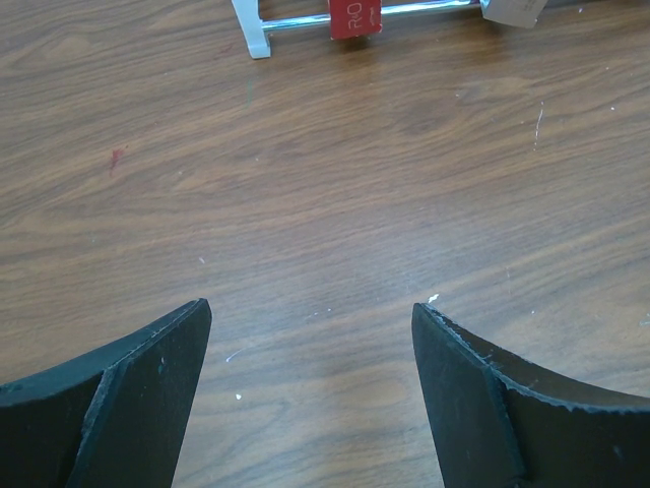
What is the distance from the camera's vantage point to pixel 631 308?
26.2 centimetres

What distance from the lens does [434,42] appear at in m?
0.34

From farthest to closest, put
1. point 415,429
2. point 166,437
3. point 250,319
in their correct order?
point 250,319, point 415,429, point 166,437

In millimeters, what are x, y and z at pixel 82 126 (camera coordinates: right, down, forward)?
(-221, -107, 348)

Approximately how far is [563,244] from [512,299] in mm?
55

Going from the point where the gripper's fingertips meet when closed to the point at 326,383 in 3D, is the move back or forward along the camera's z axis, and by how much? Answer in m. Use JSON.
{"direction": "forward", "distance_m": 0.119}

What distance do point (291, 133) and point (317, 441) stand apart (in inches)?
9.12

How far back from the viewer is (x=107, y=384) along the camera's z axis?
0.08 meters

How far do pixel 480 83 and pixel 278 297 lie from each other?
23.7 centimetres

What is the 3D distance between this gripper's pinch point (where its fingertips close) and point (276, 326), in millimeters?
140

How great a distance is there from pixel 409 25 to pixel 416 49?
2.6 centimetres

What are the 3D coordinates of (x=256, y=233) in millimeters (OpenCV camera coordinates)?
(-57, -11, 303)

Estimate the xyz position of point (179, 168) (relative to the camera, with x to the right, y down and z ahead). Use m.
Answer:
(-0.126, -0.065, 0.326)

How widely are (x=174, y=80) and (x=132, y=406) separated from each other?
0.34 metres

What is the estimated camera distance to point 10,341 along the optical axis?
29.7cm

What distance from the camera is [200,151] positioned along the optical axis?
1.078 ft

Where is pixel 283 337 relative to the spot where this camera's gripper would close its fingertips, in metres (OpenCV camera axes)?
(-0.025, 0.039, 0.131)

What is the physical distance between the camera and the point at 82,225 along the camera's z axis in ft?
1.05

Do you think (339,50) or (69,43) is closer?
(339,50)

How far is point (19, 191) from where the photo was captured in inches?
13.18

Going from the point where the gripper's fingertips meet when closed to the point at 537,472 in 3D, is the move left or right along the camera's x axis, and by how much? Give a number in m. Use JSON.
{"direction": "right", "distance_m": 0.041}

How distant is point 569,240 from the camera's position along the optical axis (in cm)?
27.9

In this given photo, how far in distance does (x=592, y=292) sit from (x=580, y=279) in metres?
0.01

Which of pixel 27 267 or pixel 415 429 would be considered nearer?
pixel 415 429

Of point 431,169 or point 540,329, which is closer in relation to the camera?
point 540,329

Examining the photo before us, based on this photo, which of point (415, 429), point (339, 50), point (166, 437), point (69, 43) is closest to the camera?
point (166, 437)

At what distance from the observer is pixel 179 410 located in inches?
4.65
